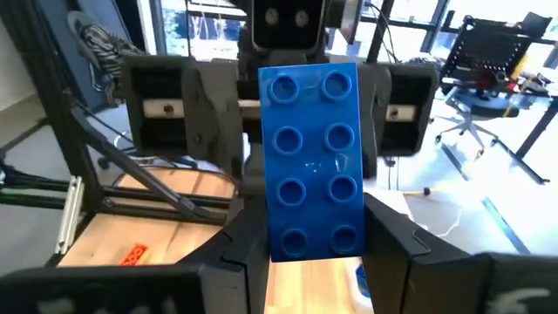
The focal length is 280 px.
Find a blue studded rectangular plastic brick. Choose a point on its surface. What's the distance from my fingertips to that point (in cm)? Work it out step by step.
Where the fingertips would meet: pixel (312, 205), depth ~ 10.9 cm
Blue studded rectangular plastic brick: pixel (309, 92), depth ~ 9.2 cm
Forward = object depth - fingertip depth = 9.2 - 10.9 = -1.7 cm
Right of the fingertips ~ -0.3 cm
Down from the fingertips ~ -3.9 cm
Total distance = sqrt(forward**2 + right**2 + down**2) = sqrt((-1.7)**2 + (-0.3)**2 + (-3.9)**2) = 4.3 cm
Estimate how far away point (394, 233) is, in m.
0.07
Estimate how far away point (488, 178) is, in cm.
256.4
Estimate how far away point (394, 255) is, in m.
0.07
